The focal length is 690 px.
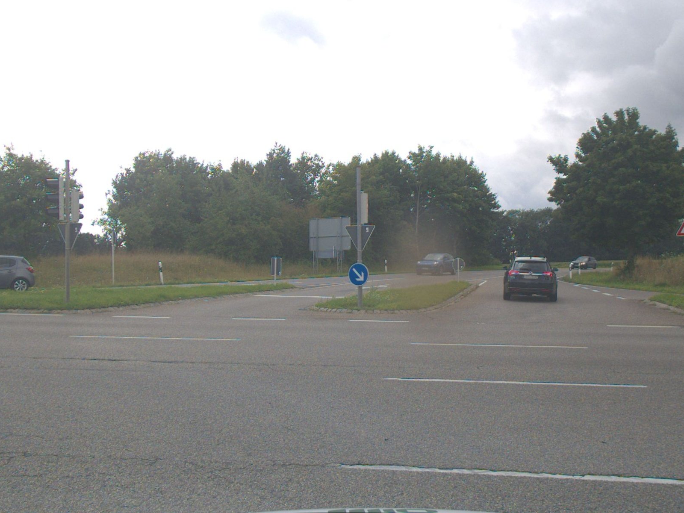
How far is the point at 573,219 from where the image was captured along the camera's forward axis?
1904 inches

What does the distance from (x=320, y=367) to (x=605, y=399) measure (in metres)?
3.68

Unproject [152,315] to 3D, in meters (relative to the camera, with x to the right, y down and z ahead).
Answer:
(-4.84, 1.44, 17.70)

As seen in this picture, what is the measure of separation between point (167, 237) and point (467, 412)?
50621 mm

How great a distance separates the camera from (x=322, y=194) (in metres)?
61.0

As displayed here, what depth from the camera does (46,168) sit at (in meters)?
39.0

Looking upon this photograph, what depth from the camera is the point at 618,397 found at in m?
7.35

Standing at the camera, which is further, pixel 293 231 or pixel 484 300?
pixel 293 231

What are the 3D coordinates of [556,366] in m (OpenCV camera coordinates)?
(2.91, 1.42, 9.35)

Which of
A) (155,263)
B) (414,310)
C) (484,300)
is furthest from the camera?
(155,263)

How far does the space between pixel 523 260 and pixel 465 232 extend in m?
56.0

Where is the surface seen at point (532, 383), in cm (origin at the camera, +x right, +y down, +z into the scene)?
(224, 142, 813)

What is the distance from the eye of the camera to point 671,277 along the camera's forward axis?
3939 cm

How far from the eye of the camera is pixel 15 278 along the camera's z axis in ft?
89.5

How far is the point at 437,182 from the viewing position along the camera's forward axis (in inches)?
2787

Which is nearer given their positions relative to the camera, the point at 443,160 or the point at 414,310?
the point at 414,310

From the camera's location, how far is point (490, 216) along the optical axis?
76.0 m

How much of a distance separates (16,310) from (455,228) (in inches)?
2270

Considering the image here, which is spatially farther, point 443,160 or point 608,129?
point 443,160

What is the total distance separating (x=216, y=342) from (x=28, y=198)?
31106 mm

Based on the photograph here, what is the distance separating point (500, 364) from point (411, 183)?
213 ft

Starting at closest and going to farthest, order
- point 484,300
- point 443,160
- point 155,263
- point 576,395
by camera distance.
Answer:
point 576,395 < point 484,300 < point 155,263 < point 443,160

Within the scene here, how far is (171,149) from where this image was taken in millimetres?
63968
